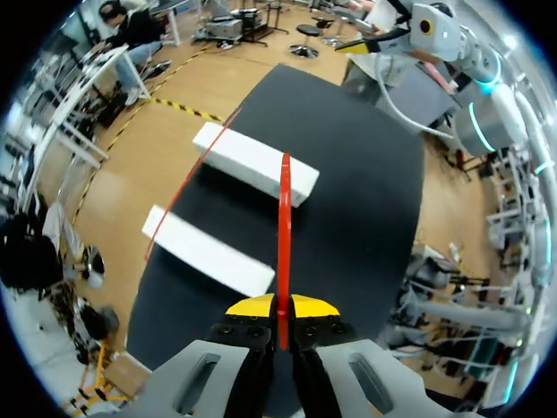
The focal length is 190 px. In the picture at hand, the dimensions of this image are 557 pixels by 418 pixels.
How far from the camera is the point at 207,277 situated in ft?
1.337

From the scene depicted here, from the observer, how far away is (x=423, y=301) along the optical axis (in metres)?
0.854

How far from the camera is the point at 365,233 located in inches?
18.86

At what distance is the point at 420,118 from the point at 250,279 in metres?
1.973

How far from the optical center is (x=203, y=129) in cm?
37.4

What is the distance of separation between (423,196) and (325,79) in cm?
156.6

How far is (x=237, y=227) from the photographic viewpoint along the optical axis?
445 mm

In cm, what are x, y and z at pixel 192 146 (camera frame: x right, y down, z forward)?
(-66.5, -48.3, 129.7)

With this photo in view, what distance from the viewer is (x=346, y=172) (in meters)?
0.512

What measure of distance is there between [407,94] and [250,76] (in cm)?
147.0

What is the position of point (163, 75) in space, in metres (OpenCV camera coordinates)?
(-1.322, -1.524, 1.455)

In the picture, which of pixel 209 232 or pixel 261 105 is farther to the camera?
pixel 261 105

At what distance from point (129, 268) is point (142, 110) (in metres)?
1.458

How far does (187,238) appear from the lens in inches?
12.61

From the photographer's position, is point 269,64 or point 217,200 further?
point 269,64

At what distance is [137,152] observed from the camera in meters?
1.237

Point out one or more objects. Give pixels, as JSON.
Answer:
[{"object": "red tape strip", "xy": [284, 234]}]

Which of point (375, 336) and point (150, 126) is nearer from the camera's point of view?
point (375, 336)
